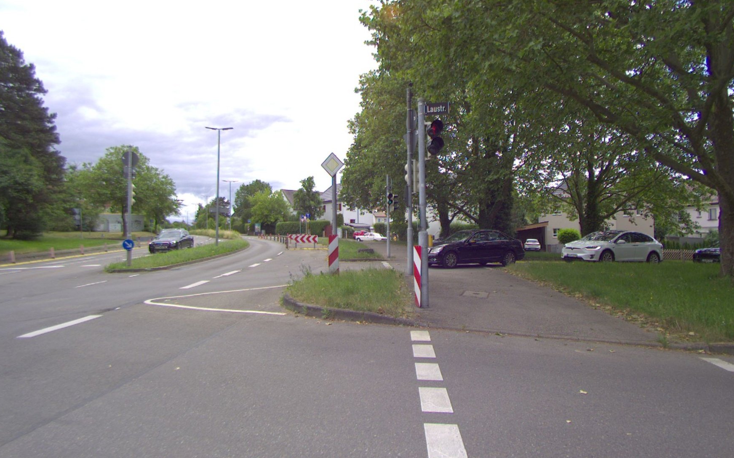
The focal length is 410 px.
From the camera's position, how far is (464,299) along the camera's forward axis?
7472 millimetres

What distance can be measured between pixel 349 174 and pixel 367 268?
2216 cm

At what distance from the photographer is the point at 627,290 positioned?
25.6 ft

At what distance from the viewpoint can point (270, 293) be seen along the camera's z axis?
339 inches

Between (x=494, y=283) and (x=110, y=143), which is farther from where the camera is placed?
(x=110, y=143)

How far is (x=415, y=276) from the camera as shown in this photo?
23.0 feet

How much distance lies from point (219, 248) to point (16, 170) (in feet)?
41.8

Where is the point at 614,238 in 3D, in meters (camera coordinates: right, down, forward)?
(10.80, 0.40, 18.01)

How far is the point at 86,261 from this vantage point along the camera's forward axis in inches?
764

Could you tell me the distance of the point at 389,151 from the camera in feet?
86.0

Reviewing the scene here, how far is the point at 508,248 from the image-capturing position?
16457 millimetres

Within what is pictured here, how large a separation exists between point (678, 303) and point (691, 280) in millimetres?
4198

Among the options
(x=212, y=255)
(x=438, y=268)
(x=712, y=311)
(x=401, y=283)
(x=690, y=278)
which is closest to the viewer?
(x=712, y=311)

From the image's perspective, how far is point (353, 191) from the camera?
40.7 meters

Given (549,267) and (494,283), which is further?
(549,267)

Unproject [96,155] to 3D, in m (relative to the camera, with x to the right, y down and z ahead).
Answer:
(-38.89, -10.12, 59.76)

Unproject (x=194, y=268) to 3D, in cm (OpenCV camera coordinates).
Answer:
(-629, 137, 1517)

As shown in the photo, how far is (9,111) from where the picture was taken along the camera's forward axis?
2819 cm

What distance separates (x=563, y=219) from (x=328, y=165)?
50196 millimetres

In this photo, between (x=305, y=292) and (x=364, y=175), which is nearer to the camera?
(x=305, y=292)

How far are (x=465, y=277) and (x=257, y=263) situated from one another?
8899 mm

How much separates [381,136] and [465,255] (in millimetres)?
10962

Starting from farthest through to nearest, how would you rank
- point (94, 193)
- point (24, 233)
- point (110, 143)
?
point (110, 143) → point (94, 193) → point (24, 233)
